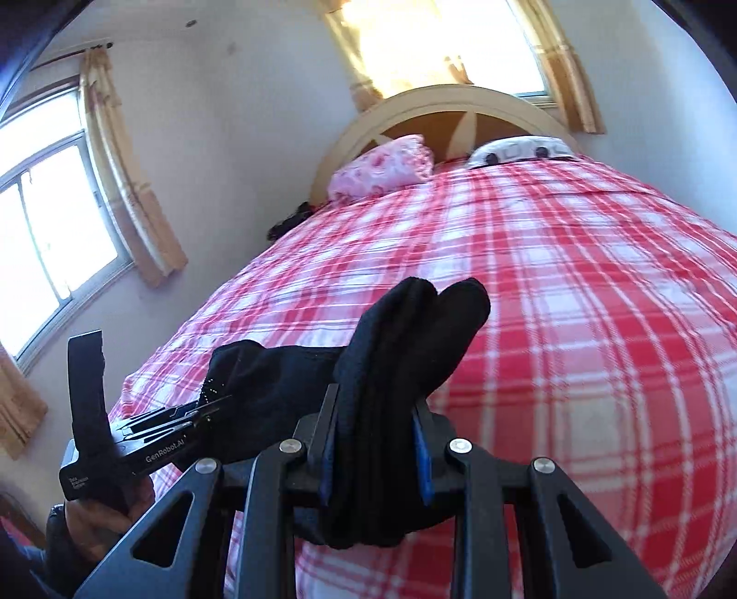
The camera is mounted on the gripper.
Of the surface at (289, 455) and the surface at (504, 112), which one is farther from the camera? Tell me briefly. The surface at (504, 112), I'd say.
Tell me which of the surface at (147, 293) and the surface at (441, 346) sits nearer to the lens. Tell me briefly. The surface at (441, 346) is closer to the camera.
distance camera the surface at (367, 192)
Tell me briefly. That's 53.0 inches.
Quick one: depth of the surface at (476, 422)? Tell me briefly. Roughly 7.7 inches from the viewpoint.
